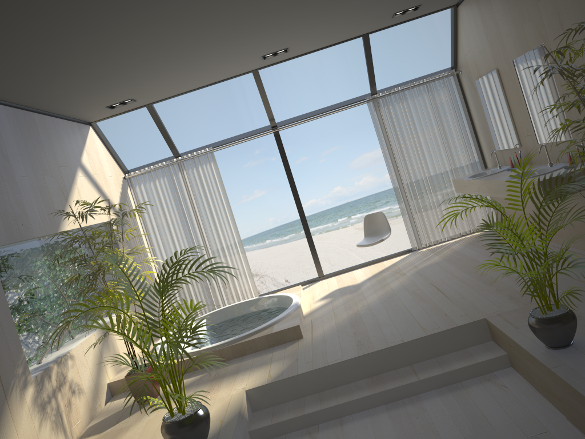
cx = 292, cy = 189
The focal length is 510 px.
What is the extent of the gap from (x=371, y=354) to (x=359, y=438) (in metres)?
0.68

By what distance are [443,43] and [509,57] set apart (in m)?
11.6

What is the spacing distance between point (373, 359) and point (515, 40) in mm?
3263

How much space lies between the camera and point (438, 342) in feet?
12.1

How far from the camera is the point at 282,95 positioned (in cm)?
1688

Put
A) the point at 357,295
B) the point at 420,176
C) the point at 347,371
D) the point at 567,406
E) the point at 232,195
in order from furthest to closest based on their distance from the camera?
1. the point at 232,195
2. the point at 420,176
3. the point at 357,295
4. the point at 347,371
5. the point at 567,406

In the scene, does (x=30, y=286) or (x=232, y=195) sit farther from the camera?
(x=232, y=195)

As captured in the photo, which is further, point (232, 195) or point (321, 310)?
point (232, 195)

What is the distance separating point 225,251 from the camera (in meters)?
6.59

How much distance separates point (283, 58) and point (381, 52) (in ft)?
37.2

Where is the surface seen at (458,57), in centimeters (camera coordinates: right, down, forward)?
(210, -166, 639)

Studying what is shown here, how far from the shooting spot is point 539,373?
9.46 feet

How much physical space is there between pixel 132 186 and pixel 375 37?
11896mm

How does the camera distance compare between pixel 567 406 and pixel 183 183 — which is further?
pixel 183 183

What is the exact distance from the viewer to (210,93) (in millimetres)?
16693

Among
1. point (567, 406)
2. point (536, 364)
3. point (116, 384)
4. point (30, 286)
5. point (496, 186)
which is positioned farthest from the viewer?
point (496, 186)

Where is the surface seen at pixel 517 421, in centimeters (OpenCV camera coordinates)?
(124, 128, 278)

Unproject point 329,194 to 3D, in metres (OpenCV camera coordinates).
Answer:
(1.25, 0.16, 16.94)

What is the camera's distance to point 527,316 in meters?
3.47

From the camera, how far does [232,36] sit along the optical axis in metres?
4.52

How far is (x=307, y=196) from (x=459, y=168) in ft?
34.7

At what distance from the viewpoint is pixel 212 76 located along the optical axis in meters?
5.68

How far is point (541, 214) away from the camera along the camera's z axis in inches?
117
